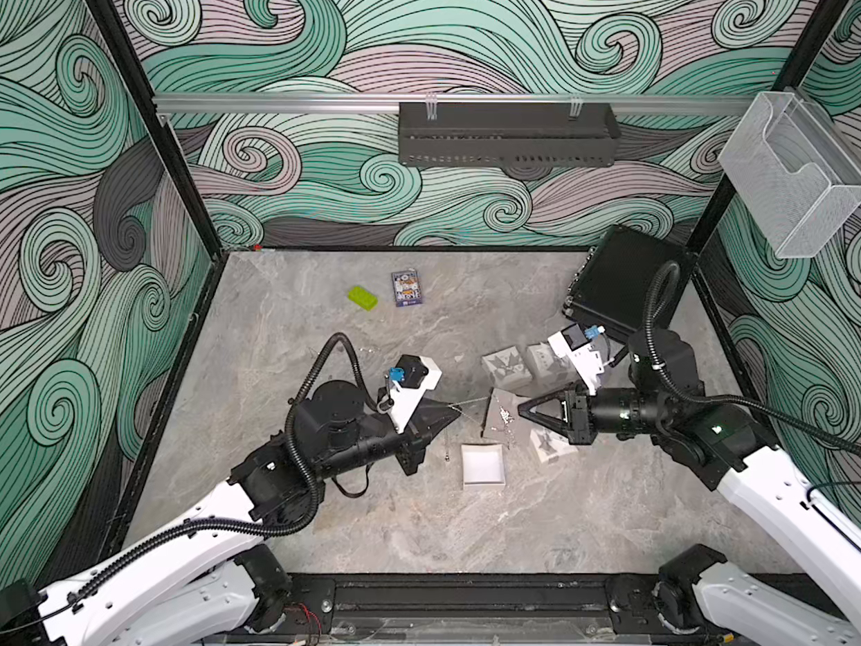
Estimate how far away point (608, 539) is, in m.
0.816
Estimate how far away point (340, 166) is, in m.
1.106
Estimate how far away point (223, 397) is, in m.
0.978
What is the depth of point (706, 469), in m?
0.528
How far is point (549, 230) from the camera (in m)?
1.236
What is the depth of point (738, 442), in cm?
51.6
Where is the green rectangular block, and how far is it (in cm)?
(358, 294), 112.2 cm
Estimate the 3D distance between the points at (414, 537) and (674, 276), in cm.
56.6
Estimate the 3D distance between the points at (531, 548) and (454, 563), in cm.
12.7
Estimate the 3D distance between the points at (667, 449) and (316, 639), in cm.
55.2
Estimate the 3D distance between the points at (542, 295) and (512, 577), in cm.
58.5
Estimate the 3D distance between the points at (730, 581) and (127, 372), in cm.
100.0
